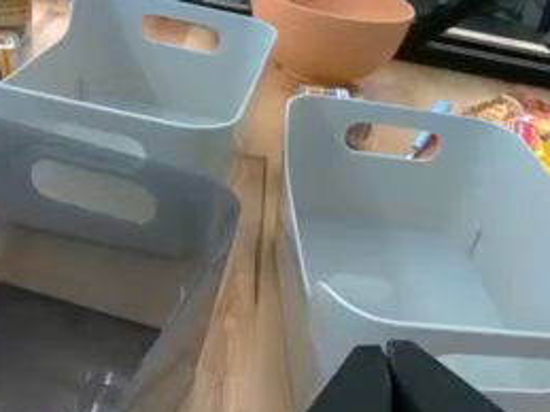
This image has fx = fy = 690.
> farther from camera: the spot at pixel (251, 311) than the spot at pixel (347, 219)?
no
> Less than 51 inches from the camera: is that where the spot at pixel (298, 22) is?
yes
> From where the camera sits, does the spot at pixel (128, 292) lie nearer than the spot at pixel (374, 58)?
yes
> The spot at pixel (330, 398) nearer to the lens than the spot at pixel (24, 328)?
yes
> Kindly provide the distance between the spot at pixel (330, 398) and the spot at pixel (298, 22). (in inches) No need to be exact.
21 inches
